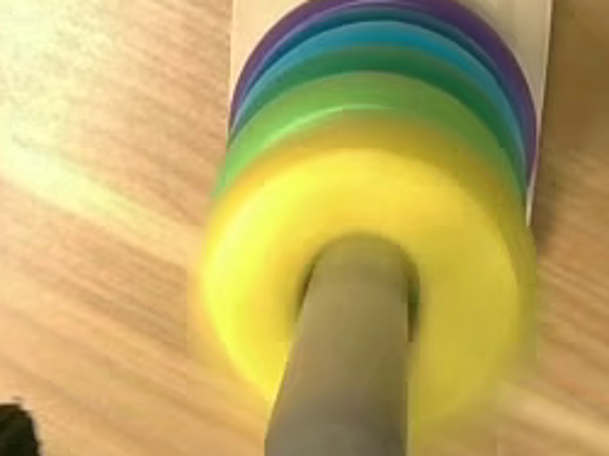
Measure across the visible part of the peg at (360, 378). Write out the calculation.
Actual size ≈ 1.4 cm
Endpoints: (285, 375), (408, 381)
Apparent size = sqrt((408 - 285)^2 + (381 - 375)^2) = 123 px
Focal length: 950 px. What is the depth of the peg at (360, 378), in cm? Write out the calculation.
Distance = focal length * actual size / apparent size = 950 * 1.4 / 123 = 10.8 cm
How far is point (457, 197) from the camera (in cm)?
13.3
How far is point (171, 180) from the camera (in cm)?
28.1
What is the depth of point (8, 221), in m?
0.287
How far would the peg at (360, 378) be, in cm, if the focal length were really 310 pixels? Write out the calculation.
Distance = focal length * actual size / apparent size = 310 * 1.4 / 123 = 3.5 cm
